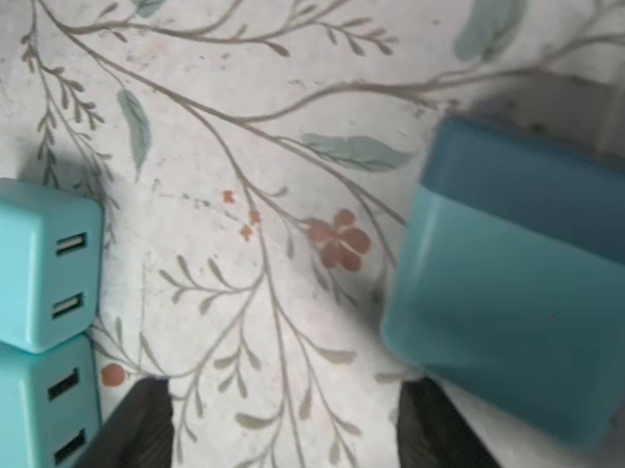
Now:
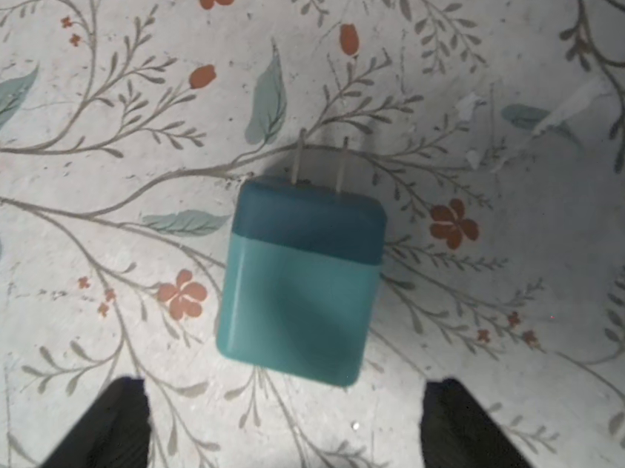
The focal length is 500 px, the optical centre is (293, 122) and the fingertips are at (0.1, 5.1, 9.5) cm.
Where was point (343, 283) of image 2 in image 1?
[593, 291]
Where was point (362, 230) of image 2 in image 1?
out of view
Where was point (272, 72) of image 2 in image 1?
out of view
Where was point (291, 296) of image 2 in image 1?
[498, 287]
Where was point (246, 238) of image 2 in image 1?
[441, 194]
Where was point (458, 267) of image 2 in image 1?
out of view
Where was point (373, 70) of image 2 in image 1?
out of view
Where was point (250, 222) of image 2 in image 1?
[450, 172]
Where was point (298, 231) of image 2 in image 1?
[523, 198]
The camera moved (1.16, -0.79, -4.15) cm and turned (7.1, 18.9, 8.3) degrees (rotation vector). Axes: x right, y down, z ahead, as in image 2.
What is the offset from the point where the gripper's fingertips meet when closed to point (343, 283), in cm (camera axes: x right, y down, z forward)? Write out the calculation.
Match in image 1: (593, 291)
Lens distortion: small
Corrected for the turn = (593, 291) rotated by (-7.1, -18.9, -8.3) degrees = (430, 305)
Parallax in x = 430 - 343 = 87 px
Pixels from centre = 430 - 293 = 137 px
Depth = (focal length · move right - pixels from centre · move ahead) / parallax = (500 · 1.16 - 137 · (-4.15)) / 87 = (580 - (-568.55)) / 87 = 1148.55 / 87 = 13.2 cm
Right of the camera ≈ 1.3 cm
Down from the camera ≈ 4.0 cm
Offset = (right, down, depth) - fingertips = (1.3, 4.0, 13.2) - (0.1, 5.1, 9.5) = (1.2, -1.1, 3.7) cm
Would the fingertips close on that exact spot? no
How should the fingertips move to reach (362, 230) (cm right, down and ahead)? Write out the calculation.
Match in image 1: out of view, so can't triangulate
Estimated depth ≈ 13.2 cm
Right of the camera ≈ 1.8 cm
Down from the camera ≈ 2.7 cm
Offset = (right, down, depth) - fingertips = (1.8, 2.7, 13.2) - (0.1, 5.1, 9.5) = (1.7, -2.4, 3.7) cm
Would the fingertips close on that exact spot? no
